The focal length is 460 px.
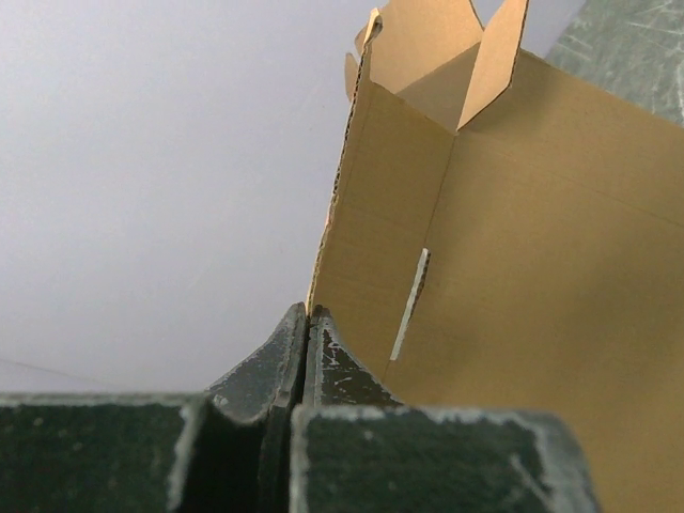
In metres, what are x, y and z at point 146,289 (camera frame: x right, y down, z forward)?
(-0.288, 0.048, 0.673)

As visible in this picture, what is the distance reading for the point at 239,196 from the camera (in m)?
0.675

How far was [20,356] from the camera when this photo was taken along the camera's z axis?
63.7cm

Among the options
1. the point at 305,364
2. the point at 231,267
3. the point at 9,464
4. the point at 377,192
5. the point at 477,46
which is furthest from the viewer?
the point at 231,267

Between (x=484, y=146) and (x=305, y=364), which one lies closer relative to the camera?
(x=305, y=364)

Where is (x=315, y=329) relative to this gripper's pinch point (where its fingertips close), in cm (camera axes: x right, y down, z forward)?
(0.3, 0.0, -3.3)

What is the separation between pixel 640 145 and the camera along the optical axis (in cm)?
30.4

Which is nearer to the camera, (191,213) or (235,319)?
(191,213)

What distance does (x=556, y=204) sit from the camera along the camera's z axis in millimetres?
292

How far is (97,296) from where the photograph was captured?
0.647 metres

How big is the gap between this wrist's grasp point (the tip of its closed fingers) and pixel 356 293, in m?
0.099

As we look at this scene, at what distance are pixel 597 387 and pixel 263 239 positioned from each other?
1.690ft

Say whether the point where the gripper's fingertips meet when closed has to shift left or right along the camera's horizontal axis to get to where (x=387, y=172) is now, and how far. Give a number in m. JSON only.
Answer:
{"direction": "right", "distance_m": 0.033}

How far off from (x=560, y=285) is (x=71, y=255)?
599mm

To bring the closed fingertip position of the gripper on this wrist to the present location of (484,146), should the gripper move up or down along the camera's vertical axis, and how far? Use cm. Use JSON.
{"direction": "up", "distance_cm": 8.3}

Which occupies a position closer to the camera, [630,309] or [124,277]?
[630,309]

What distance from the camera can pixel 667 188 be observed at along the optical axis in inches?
12.25

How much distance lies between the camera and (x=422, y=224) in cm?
26.4

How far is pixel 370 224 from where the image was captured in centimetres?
24.0

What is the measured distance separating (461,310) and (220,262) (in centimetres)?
49.5

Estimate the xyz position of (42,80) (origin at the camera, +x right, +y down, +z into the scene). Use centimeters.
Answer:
(-35.8, -21.0, 53.8)

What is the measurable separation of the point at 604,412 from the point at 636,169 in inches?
6.46

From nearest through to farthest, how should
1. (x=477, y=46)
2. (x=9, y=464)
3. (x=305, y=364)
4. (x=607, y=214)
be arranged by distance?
(x=9, y=464), (x=305, y=364), (x=477, y=46), (x=607, y=214)

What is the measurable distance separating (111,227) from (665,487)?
0.653 meters

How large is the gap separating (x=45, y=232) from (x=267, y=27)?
397mm

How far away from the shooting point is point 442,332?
0.917 feet

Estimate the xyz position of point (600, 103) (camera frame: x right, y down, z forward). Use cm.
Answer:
(16.3, -9.7, 29.3)
